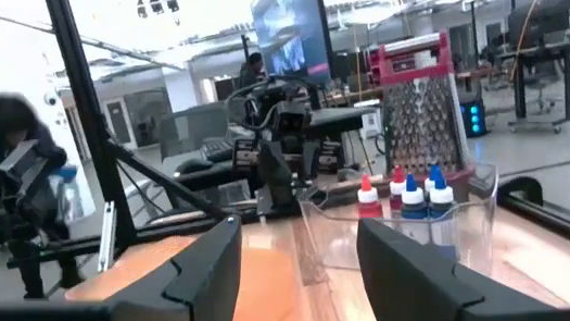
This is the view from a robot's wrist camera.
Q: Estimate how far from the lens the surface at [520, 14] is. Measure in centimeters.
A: 461.7 cm
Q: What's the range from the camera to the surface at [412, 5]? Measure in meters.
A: 4.847 m
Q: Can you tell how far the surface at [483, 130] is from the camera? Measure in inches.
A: 192.7 in
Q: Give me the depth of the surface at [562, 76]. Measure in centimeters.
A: 466.0 cm
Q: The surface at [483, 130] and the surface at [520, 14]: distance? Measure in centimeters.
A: 146.6 cm
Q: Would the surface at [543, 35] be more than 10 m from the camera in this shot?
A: no
